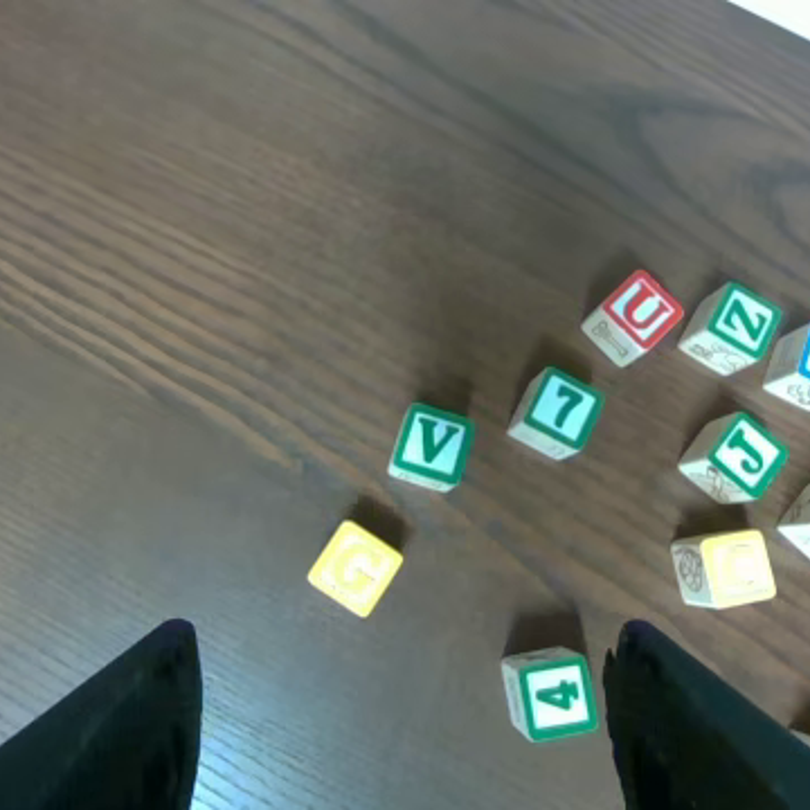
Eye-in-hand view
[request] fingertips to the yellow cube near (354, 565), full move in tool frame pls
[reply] left by 1.8 centimetres / down by 12.1 centimetres / forward by 17.3 centimetres
